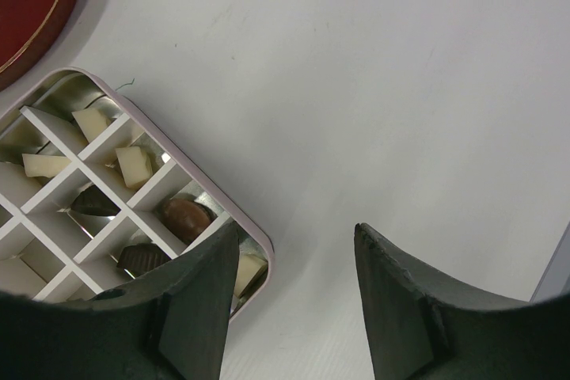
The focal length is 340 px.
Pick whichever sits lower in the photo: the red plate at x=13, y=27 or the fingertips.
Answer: the fingertips
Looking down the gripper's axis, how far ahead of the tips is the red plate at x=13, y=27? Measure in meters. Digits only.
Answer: 0.168
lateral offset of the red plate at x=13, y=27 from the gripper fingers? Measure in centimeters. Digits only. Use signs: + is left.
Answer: 20.7
